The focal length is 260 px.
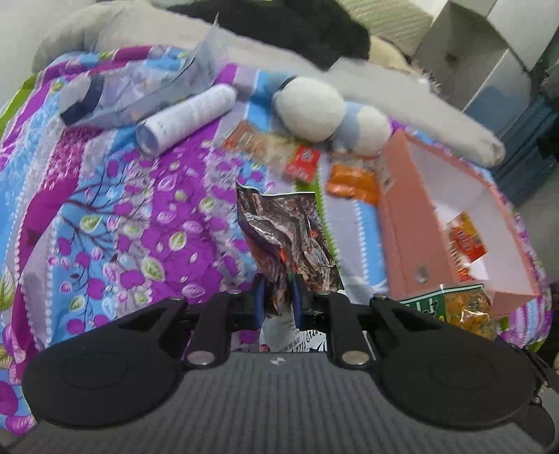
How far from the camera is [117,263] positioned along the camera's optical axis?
24.6cm

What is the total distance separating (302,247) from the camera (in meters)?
0.154

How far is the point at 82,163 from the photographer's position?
278 millimetres

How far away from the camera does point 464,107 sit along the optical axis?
1560mm

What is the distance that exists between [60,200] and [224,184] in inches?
9.04

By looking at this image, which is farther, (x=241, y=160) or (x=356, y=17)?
(x=356, y=17)

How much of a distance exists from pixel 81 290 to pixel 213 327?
231mm

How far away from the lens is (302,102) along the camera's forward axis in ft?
1.421

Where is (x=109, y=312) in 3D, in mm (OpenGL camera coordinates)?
(-173, -95, -213)

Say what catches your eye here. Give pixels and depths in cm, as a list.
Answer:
- bedspread [105,217]: 26.0 cm
- red-labelled packet [302,162]: 43.4 cm
- white cylindrical bottle [189,119]: 36.7 cm
- shrimp-flavour snack bag [290,241]: 15.3 cm
- orange packet [353,180]: 43.0 cm
- white-and-blue plush toy [325,112]: 43.5 cm

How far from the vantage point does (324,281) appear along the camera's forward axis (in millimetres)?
152

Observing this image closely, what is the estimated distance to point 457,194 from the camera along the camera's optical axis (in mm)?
527

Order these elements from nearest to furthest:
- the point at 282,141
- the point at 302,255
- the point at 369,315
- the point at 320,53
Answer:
the point at 369,315
the point at 302,255
the point at 282,141
the point at 320,53

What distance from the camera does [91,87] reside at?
287mm

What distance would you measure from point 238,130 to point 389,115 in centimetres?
42.4

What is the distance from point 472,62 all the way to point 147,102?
7.746 ft

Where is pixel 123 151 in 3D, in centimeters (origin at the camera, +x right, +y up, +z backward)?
(-22.5, 9.9, -32.1)

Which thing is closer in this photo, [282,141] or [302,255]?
[302,255]
